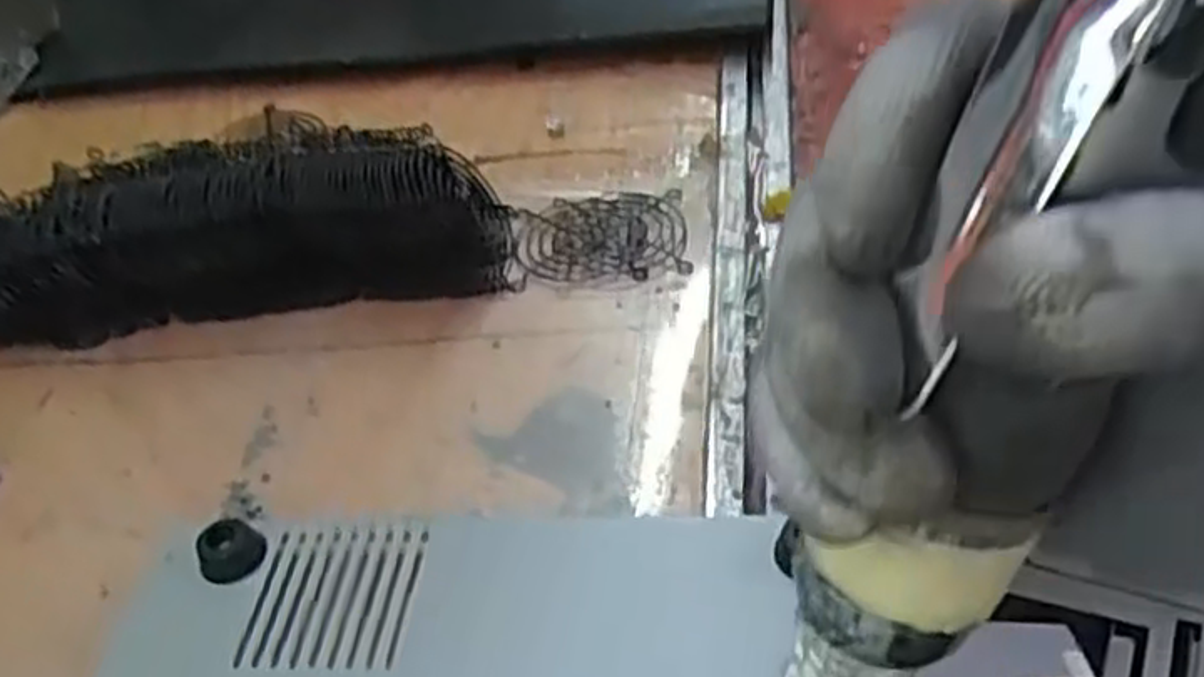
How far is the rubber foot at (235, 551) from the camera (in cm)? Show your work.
Edges: (195, 548), (267, 548)
Real span: about 2.7 cm
Span in pixels = 267 - 195 = 72 px
Focal length: about 1140 px
Depth = focal length * real span / span in pixels = 1140 * 2.7 / 72 = 42.8 cm
